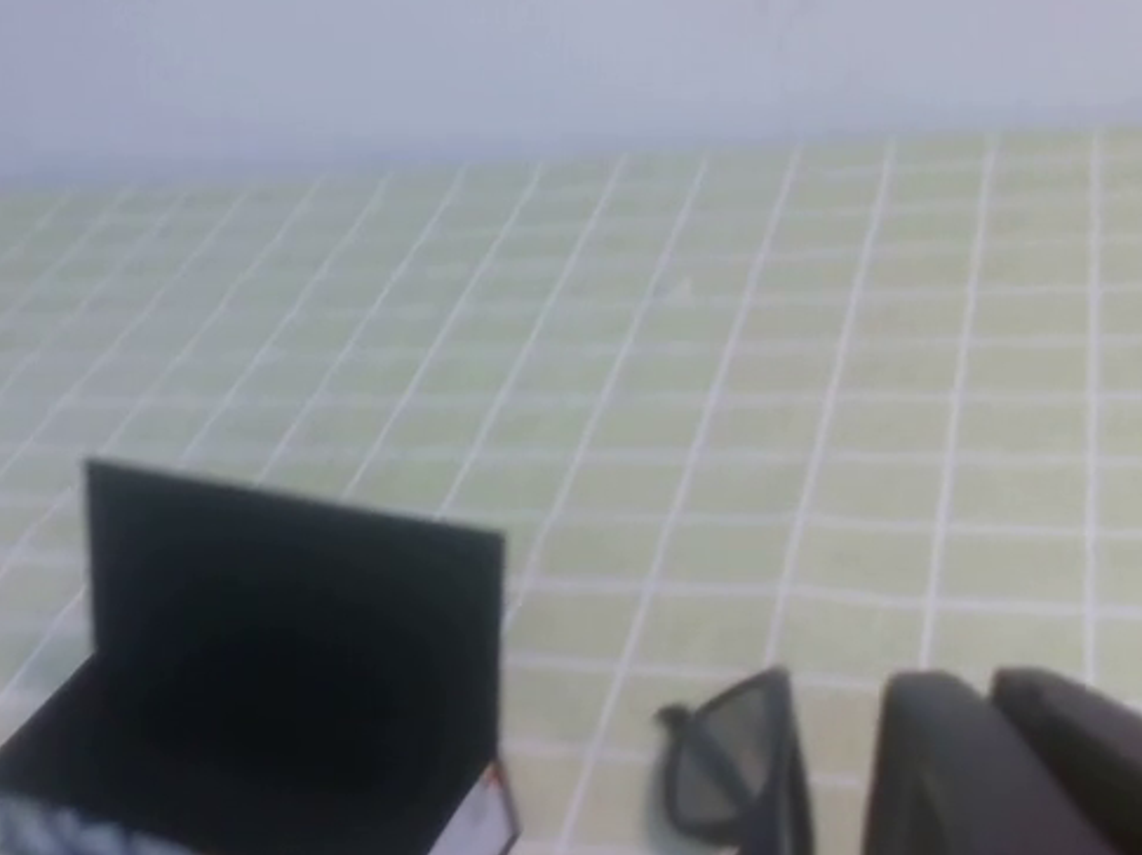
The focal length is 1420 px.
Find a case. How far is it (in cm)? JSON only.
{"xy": [283, 752], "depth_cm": 44.9}
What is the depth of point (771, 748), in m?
0.429
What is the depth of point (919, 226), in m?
0.702
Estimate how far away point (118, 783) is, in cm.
45.5
